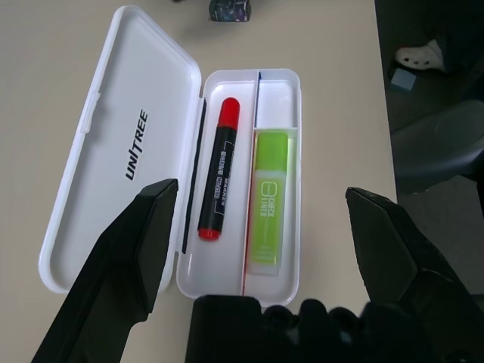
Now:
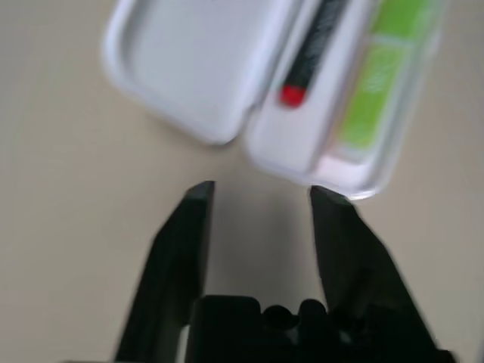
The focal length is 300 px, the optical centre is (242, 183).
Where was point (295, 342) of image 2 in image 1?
on the gripper
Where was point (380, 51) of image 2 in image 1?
[264, 183]
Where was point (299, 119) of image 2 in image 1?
[218, 251]
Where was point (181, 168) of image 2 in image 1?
hidden
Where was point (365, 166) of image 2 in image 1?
[279, 277]
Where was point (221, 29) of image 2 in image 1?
hidden
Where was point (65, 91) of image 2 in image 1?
[13, 274]
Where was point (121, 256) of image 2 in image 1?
out of view
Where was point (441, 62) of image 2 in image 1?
[312, 178]
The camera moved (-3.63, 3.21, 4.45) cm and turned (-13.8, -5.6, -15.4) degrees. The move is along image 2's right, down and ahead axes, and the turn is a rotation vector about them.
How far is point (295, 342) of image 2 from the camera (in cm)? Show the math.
Same point in image 1: it moves with the camera, so can't triangulate
Estimated depth: about 5.6 cm
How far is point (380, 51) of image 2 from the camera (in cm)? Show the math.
Same point in image 1: (264, 183)
Lens distortion: small
Without the rotation = (264, 183) rotated by (13.8, 5.6, 15.4) degrees = (304, 120)
Disparity in x = 304 - 380 = -76 px
Pixels from centre = 304 - 242 = 62 px
Depth = (focal length * move right - pixels from centre * move ahead) / disparity = (300 * (-3.63) - 62 * 4.45) / (-76) = (-1089 - 275.9) / (-76) = -1364.9 / (-76) = 18.0 cm
